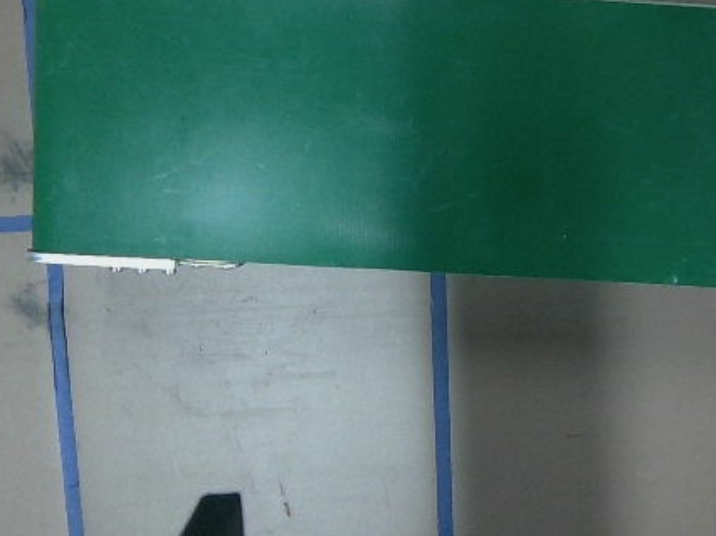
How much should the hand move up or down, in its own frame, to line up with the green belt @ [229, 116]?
It's 8.9 centimeters up.
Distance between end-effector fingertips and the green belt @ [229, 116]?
30.0 centimeters from the fingertips.
